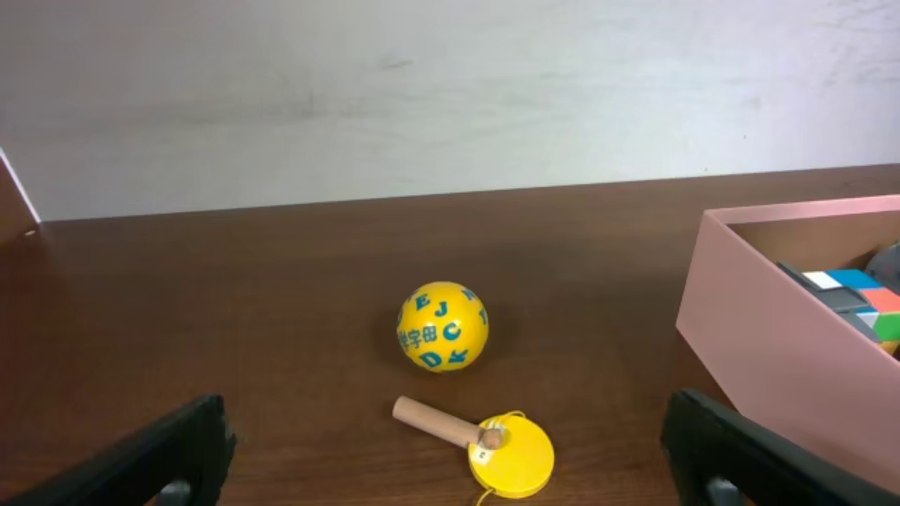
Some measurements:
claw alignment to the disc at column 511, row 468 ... 35 mm to the right and 149 mm down.
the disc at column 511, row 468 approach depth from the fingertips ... 106 mm.
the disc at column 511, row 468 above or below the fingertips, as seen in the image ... Below.
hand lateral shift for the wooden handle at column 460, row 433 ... 6 mm to the right.
